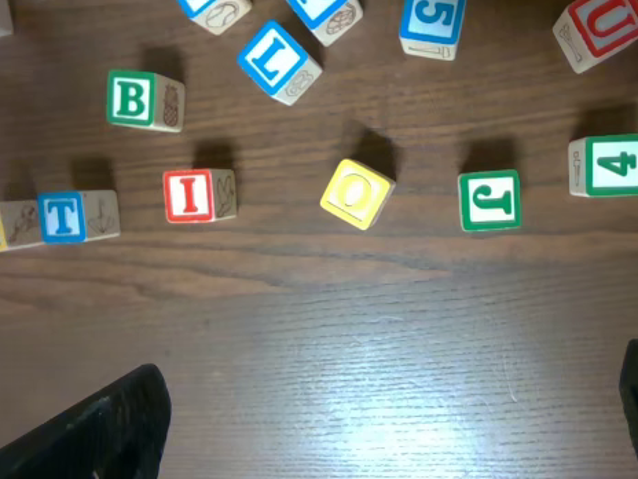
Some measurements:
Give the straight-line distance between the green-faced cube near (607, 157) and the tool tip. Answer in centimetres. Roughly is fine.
approx. 18 cm
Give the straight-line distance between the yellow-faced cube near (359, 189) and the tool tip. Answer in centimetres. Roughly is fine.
approx. 16 cm
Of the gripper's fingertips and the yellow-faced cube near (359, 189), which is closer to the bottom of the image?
the gripper's fingertips
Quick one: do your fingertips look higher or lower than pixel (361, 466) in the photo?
higher
